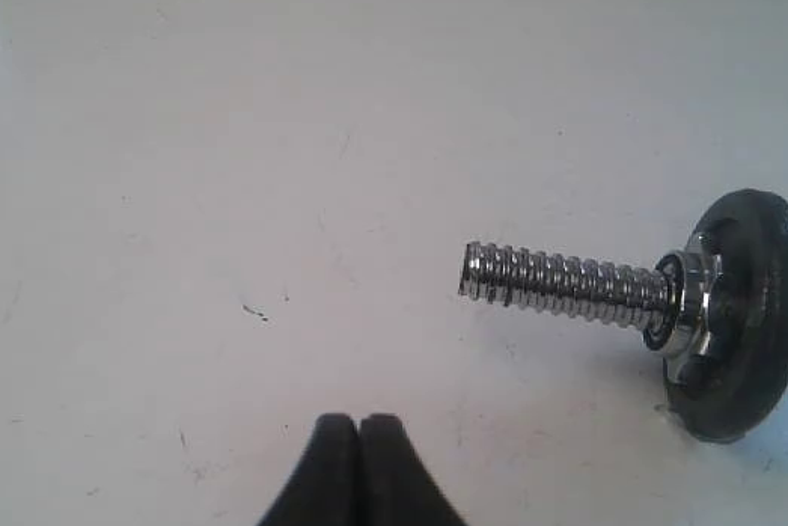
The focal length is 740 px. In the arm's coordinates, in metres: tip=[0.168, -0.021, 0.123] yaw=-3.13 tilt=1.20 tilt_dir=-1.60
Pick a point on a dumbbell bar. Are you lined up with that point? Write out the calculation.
Dumbbell bar: pixel (568, 285)
Spot straight below the gripper: below the image
Error right in the image ≈ 0.078 m
Error up in the image ≈ 0.114 m
Image right, in the arm's axes = (cos(yaw), sin(yaw)) = (cos(-3.13), sin(-3.13)) = (-1.000, -0.012)
Image up, in the arm's axes = (-sin(yaw), cos(yaw)) = (0.012, -1.000)
Move = error right × image right + error up × image up = 0.078 × (-1.000, -0.012) + 0.114 × (0.012, -1.000) = (-0.077, -0.115) m
Target = tip + move = (0.168, -0.021) + (-0.077, -0.115) = (0.091, -0.136) m
Distance to move = √((-0.077)² + (-0.115)²) = 0.138 m
Lined up (within 0.02 m)? 0.138 ≥ 0.02, so no
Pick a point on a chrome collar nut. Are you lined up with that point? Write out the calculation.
Chrome collar nut: pixel (689, 317)
Spot straight below the gripper: below the image
Error right in the image ≈ 0.114 m
Error up in the image ≈ 0.100 m
Image right, in the arm's axes = (cos(yaw), sin(yaw)) = (cos(-3.13), sin(-3.13)) = (-1.000, -0.012)
Image up, in the arm's axes = (-sin(yaw), cos(yaw)) = (0.012, -1.000)
Move = error right × image right + error up × image up = 0.114 × (-1.000, -0.012) + 0.100 × (0.012, -1.000) = (-0.113, -0.101) m
Target = tip + move = (0.168, -0.021) + (-0.113, -0.101) = (0.055, -0.122) m
Distance to move = √((-0.113)² + (-0.101)²) = 0.152 m
Lined up (within 0.02 m)? 0.152 ≥ 0.02, so no
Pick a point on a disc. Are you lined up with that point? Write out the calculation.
Disc: pixel (749, 312)
Spot straight below the gripper: below the image
Error right in the image ≈ 0.123 m
Error up in the image ≈ 0.091 m
Image right, in the arm's axes = (cos(yaw), sin(yaw)) = (cos(-3.13), sin(-3.13)) = (-1.000, -0.012)
Image up, in the arm's axes = (-sin(yaw), cos(yaw)) = (0.012, -1.000)
Move = error right × image right + error up × image up = 0.123 × (-1.000, -0.012) + 0.091 × (0.012, -1.000) = (-0.122, -0.092) m
Target = tip + move = (0.168, -0.021) + (-0.122, -0.092) = (0.046, -0.113) m
Distance to move = √((-0.122)² + (-0.092)²) = 0.153 m
Lined up (within 0.02 m)? 0.153 ≥ 0.02, so no
